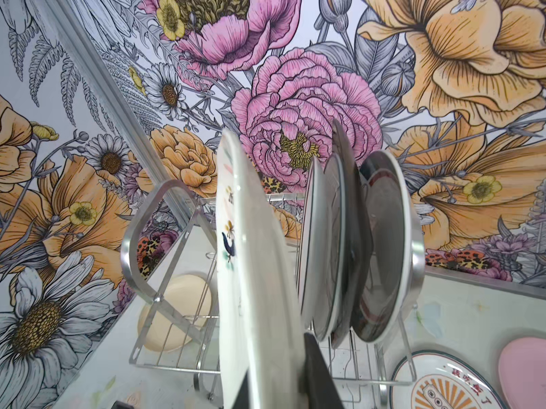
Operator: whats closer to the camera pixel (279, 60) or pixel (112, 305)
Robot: pixel (279, 60)
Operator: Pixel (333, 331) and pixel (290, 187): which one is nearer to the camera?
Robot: pixel (333, 331)
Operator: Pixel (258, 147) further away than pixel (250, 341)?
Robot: Yes.
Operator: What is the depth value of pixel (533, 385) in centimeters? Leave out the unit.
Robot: 39.4
